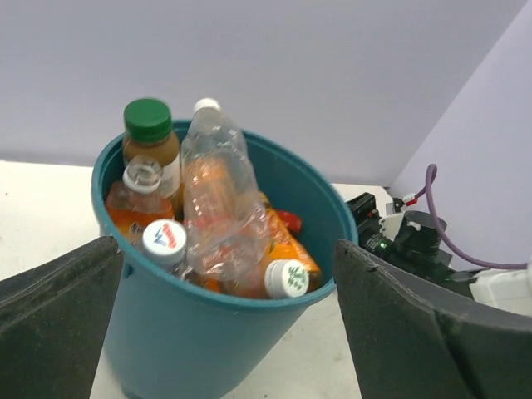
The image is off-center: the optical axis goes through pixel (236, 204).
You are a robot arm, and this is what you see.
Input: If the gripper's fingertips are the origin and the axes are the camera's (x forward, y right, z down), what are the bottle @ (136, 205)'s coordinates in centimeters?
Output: [15.9, -8.1, -1.5]
